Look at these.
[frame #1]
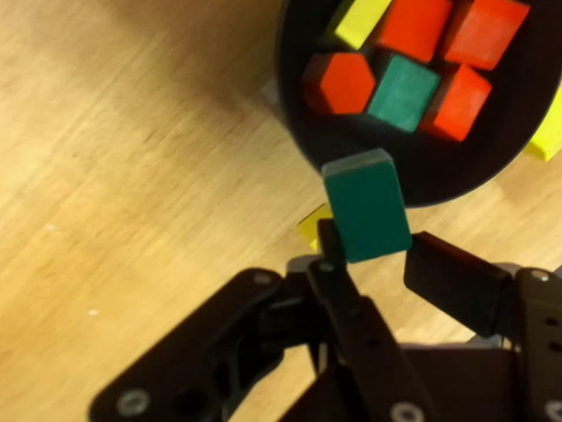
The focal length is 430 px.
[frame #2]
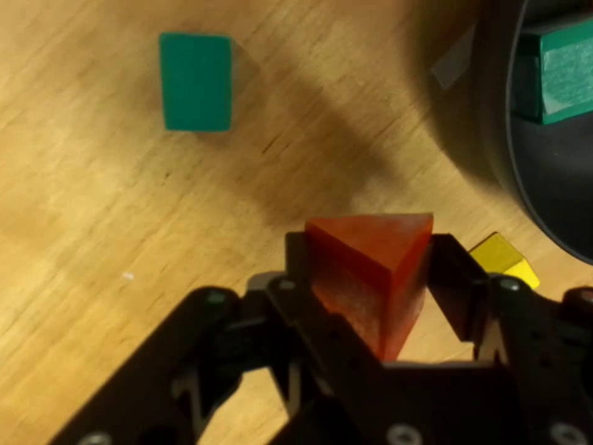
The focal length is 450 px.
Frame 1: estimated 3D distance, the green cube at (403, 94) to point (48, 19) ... 211 mm
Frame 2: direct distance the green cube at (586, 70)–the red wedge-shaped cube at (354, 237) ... 121 mm
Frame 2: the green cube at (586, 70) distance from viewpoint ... 184 mm
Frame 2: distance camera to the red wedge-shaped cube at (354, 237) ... 153 mm
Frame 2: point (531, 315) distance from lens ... 105 mm
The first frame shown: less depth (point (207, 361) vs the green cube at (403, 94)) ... point (207, 361)
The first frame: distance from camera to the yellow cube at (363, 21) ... 246 mm
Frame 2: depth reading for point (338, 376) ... 83 mm
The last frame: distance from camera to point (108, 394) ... 84 mm
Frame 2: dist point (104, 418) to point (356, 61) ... 169 mm
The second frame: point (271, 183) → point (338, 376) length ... 140 mm
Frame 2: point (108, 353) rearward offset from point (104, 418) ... 156 mm
